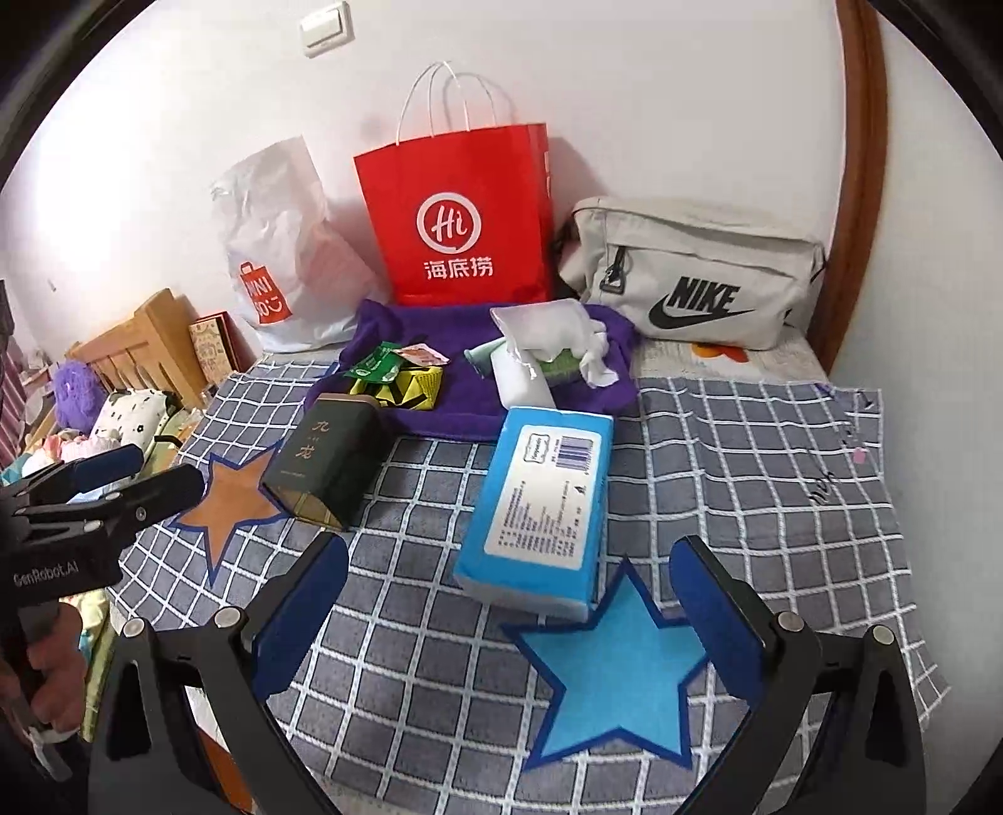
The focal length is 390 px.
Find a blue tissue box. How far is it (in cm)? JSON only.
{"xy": [531, 541], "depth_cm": 24.3}
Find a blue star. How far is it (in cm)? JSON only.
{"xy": [618, 672], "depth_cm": 21.9}
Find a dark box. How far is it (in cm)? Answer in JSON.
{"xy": [332, 456], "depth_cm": 30.9}
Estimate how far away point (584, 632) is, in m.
0.24
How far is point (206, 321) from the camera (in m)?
0.72
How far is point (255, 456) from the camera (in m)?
0.40
